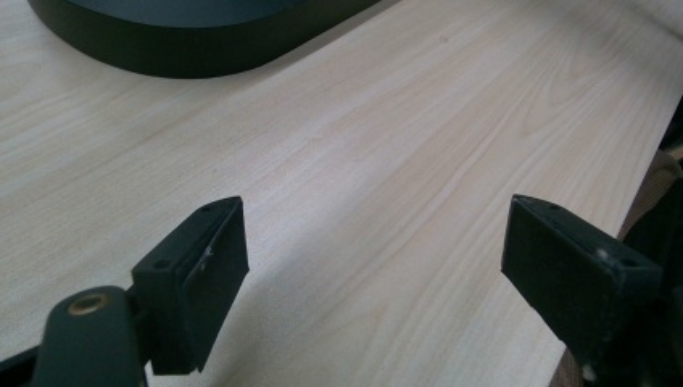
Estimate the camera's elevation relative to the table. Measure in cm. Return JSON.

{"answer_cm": 13.5}

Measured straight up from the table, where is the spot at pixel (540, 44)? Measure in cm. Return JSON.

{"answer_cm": 0.0}

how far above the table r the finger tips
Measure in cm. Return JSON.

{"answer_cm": 3.6}

